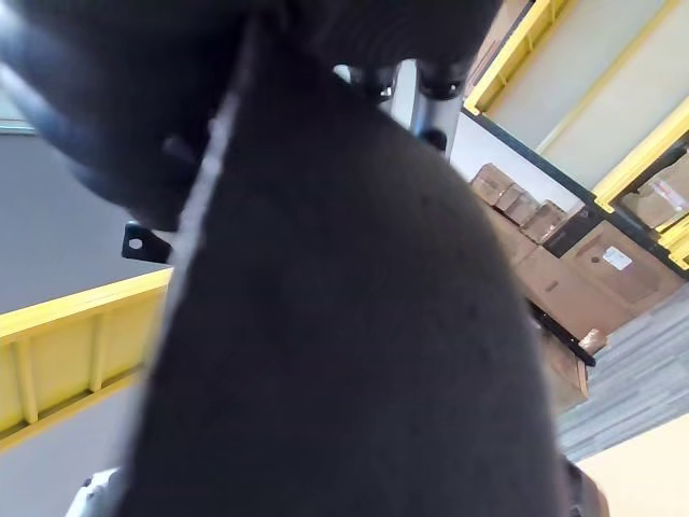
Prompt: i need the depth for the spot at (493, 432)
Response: ~3.8 in

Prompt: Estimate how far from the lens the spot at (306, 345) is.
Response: ~3.5 in

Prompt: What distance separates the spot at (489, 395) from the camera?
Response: ~3.9 in

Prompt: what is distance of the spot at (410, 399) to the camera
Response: ~3.5 in

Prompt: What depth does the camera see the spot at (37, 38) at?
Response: ~3.9 in

